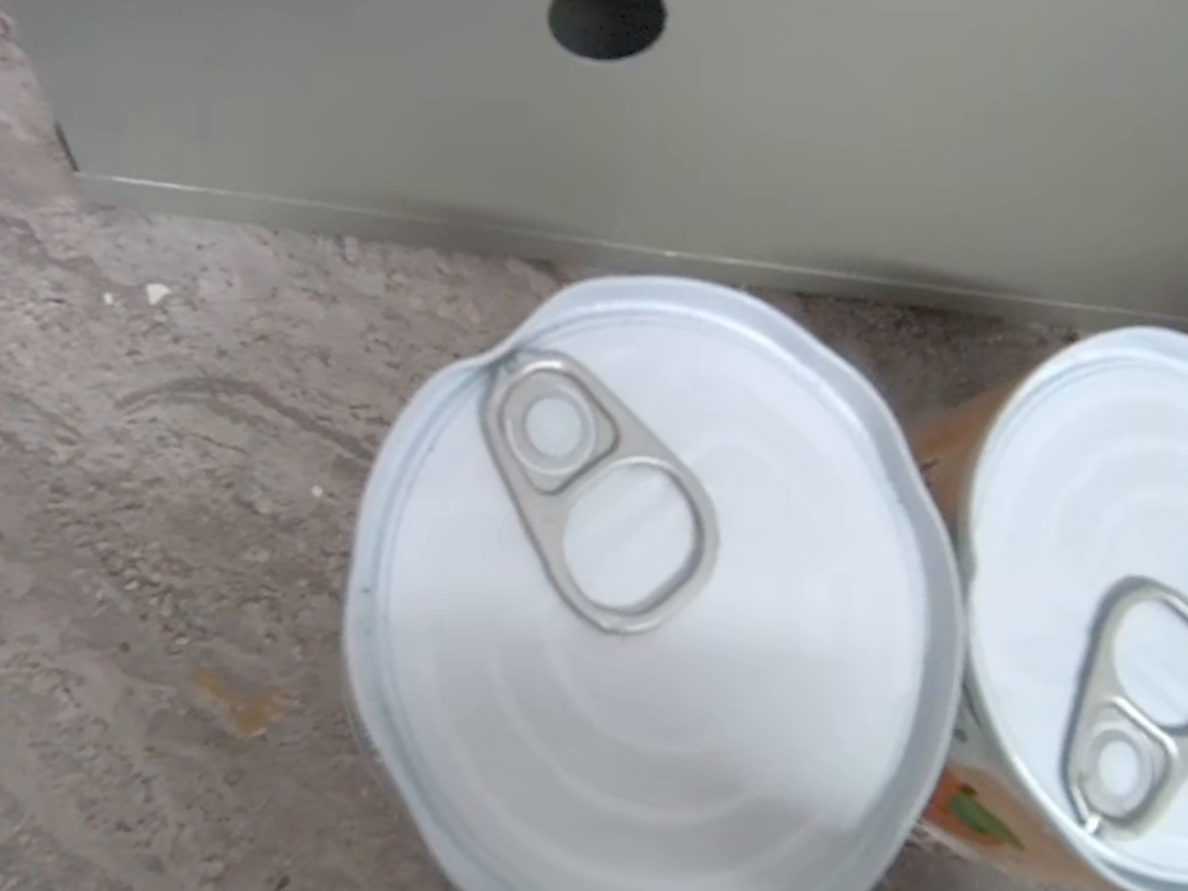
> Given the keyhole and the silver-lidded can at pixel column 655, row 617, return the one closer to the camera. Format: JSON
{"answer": "silver-lidded can"}
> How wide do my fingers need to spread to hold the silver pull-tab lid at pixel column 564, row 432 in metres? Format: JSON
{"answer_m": 0.019}
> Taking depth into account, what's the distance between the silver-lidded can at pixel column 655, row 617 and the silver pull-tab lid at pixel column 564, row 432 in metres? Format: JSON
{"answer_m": 0.023}
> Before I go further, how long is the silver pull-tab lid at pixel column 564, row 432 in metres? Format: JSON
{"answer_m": 0.033}
